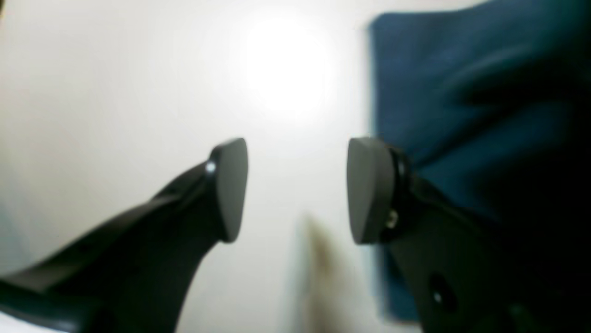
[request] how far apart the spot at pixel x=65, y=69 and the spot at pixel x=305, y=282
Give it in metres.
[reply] 0.299 m
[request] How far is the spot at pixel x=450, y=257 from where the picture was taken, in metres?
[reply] 0.063 m
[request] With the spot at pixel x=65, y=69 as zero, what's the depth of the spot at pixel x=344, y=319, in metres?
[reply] -0.076 m
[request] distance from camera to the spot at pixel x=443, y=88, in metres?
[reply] 0.147 m
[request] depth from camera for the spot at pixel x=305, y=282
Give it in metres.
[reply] 0.172 m
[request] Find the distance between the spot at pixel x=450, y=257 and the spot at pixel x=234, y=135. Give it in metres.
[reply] 0.160 m
